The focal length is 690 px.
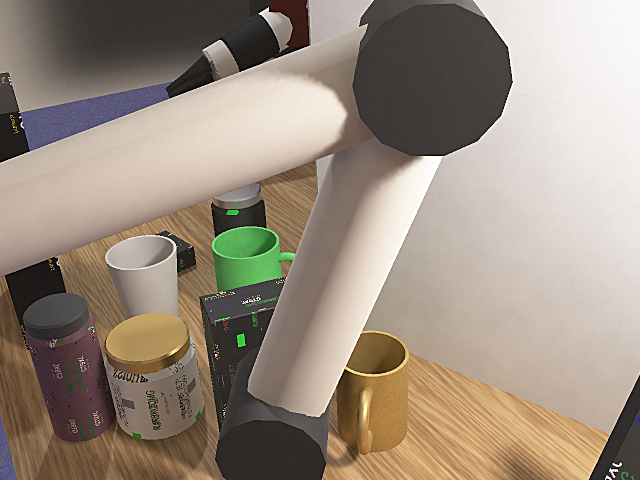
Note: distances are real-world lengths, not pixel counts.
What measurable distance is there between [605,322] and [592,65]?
0.218 m

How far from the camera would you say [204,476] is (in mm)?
611

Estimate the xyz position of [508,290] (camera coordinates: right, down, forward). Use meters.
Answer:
(0.173, 0.047, 0.644)

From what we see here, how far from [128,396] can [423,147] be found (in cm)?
42.3

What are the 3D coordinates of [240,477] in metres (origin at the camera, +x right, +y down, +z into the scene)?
(-0.049, 0.146, 0.422)

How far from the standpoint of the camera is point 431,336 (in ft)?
2.383

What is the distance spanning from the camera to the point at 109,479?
0.611m

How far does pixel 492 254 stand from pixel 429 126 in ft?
1.162

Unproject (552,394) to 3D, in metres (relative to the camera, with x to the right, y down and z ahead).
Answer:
(0.219, 0.146, 0.663)

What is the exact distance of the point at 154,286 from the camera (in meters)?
0.742

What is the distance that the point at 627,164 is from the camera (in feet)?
1.746

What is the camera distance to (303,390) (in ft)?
1.313

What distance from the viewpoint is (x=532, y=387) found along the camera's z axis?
2.210ft

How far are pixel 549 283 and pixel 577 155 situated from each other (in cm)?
12.2

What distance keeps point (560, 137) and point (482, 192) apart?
3.45 inches

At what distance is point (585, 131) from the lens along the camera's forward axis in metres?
0.541

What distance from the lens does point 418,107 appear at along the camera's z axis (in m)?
0.304

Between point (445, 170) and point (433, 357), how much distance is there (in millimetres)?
215
